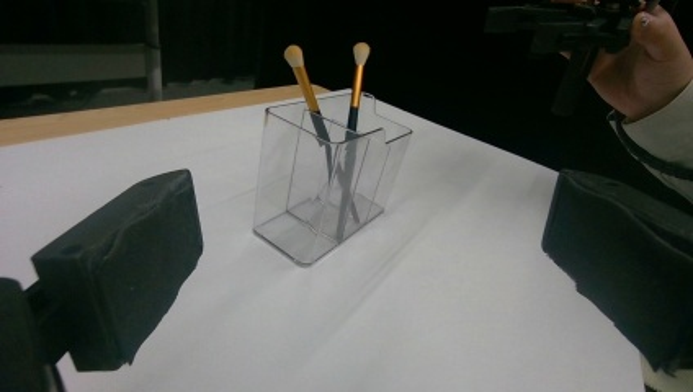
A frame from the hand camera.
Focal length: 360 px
Quick one: depth of the brushes near (314, 100) (centimetres)? Format: JSON

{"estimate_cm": 27.3}

Work out how far the brushes near (314, 100) is from the holder near (327, 191). I need it in centimetres. Format: JSON

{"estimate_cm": 8.3}

is the holder near (327, 191) further away than 9.7cm from cam
Format: JSON

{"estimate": true}

What distance separates point (425, 294) from the camera (centimetres)? Format: JSON

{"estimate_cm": 26.8}

I'm wondering how far point (669, 175) is from point (208, 108). I need it in centimetres. Format: JSON

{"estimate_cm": 58.6}

